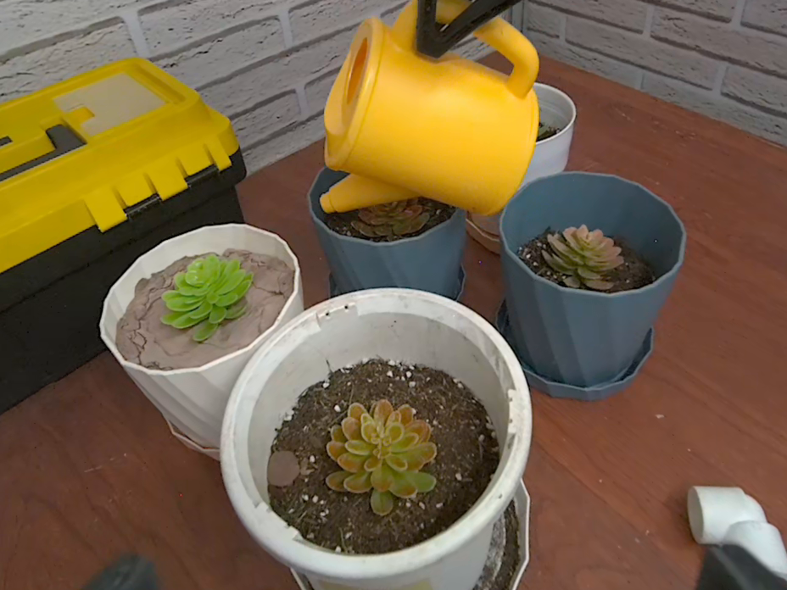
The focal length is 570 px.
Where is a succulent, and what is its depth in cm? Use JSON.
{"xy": [381, 446], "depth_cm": 31.8}
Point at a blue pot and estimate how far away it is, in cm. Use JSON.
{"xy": [578, 329], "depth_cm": 41.2}
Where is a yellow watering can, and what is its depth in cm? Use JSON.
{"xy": [432, 125], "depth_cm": 33.6}
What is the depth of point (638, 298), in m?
0.392
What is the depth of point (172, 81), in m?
0.530
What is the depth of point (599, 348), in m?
0.425
